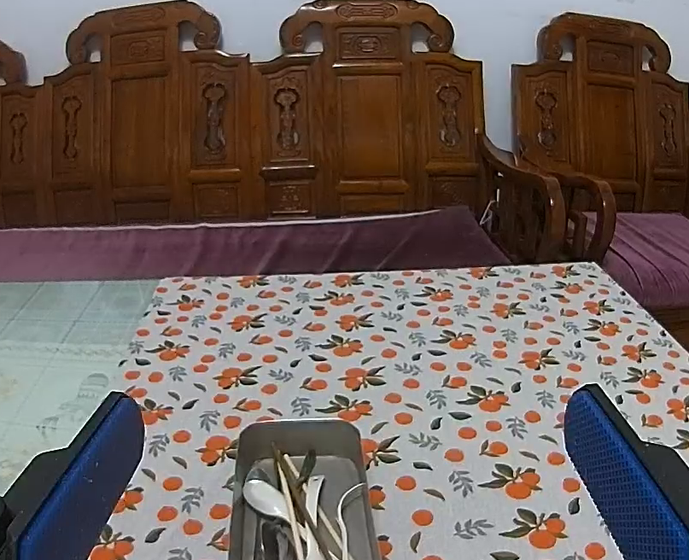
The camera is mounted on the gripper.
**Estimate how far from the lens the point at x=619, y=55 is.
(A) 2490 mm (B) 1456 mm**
B

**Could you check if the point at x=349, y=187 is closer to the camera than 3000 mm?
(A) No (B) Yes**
B

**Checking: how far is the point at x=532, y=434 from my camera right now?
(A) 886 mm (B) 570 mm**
B

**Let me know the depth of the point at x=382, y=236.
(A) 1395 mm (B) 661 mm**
A

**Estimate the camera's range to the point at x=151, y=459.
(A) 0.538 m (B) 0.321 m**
A

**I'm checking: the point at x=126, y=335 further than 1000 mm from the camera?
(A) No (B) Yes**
A

